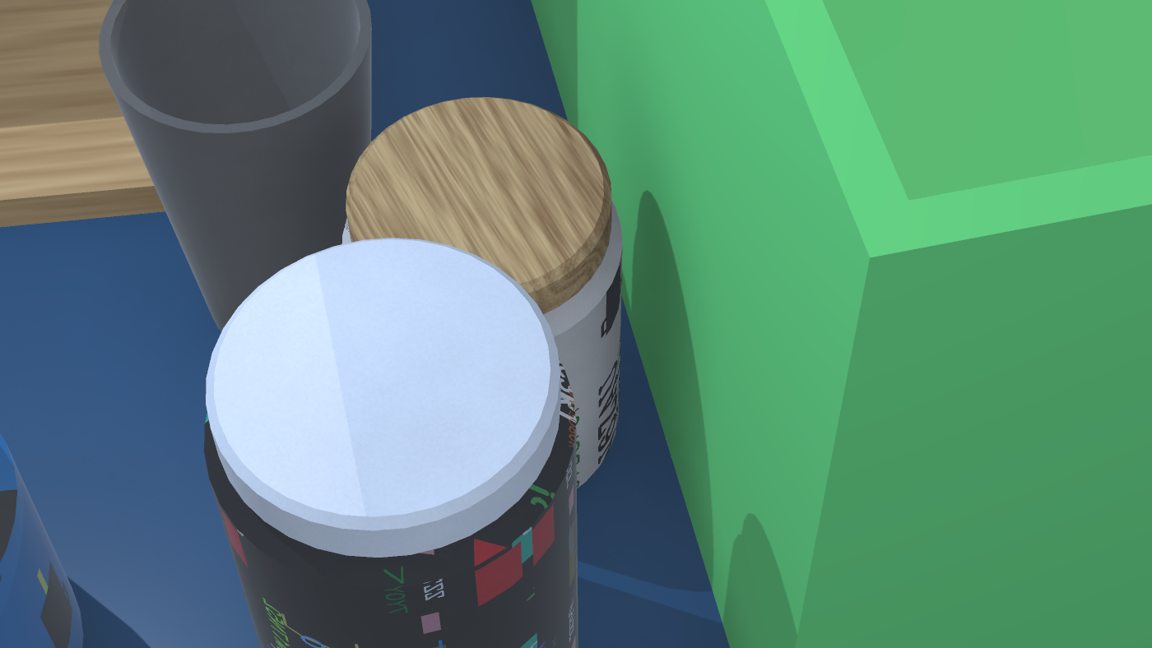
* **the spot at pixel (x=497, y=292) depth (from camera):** 41.7 centimeters
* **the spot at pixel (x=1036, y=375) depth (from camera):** 36.7 centimeters
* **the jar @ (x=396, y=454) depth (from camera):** 39.3 centimeters
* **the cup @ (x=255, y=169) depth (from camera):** 49.7 centimeters
